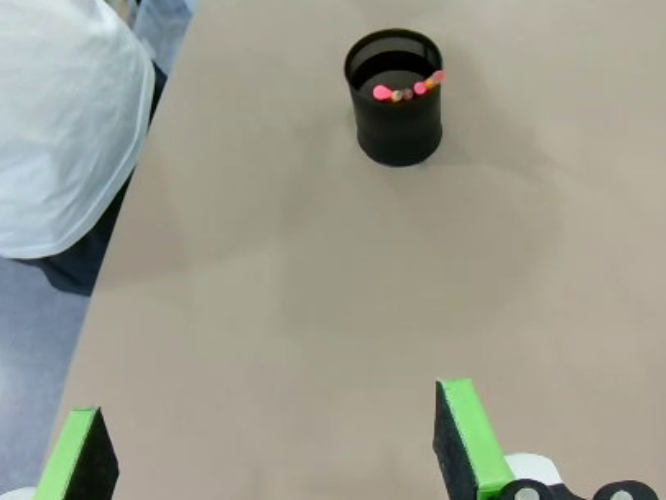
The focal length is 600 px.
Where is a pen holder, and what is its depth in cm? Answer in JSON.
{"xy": [398, 134], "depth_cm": 50.3}
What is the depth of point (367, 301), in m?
0.505
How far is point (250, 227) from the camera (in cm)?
55.9
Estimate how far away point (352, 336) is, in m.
0.496
